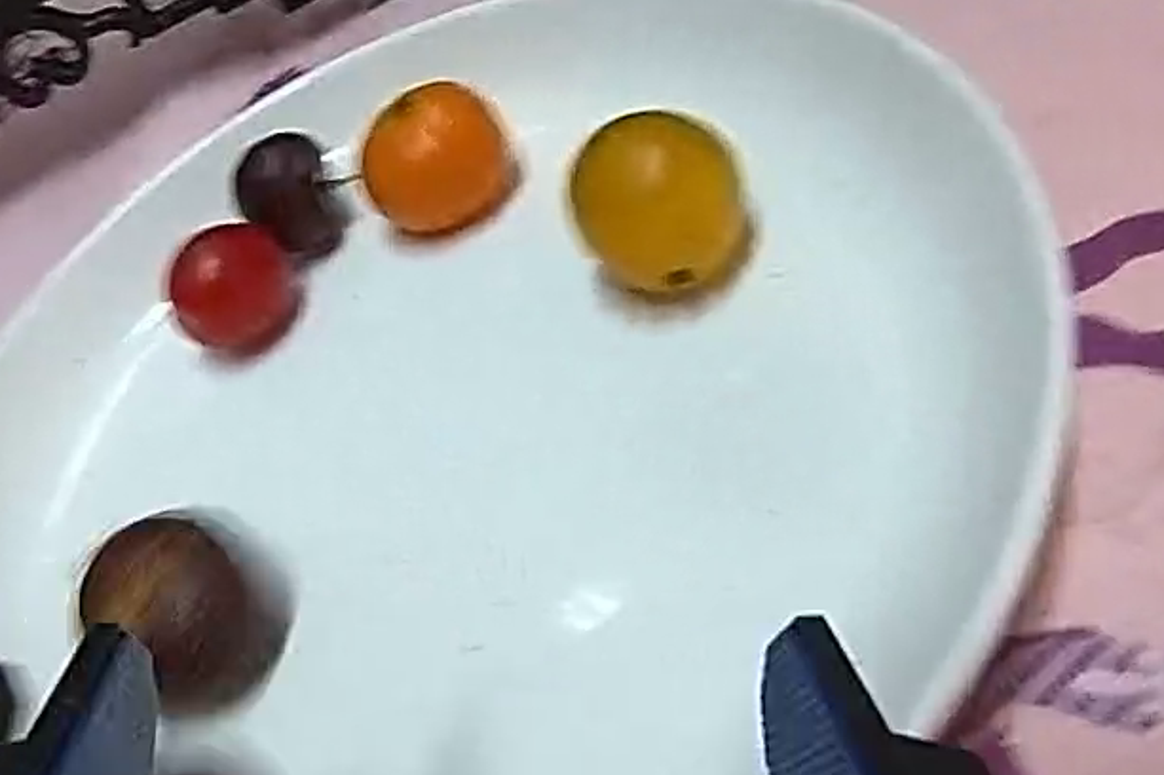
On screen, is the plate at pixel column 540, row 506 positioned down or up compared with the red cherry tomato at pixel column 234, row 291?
Down.

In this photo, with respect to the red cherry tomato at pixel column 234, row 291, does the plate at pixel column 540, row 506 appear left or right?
Right.

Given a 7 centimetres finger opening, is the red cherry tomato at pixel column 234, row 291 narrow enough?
Yes.

